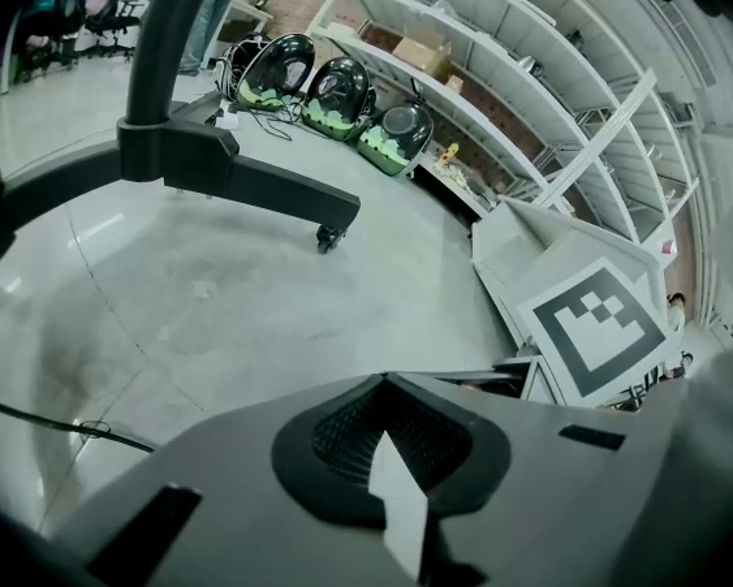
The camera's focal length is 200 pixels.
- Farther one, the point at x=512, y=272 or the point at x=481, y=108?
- The point at x=481, y=108 lies farther out.
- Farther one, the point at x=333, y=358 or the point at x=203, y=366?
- The point at x=333, y=358 lies farther out.
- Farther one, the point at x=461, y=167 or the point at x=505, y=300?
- The point at x=461, y=167 lies farther out.
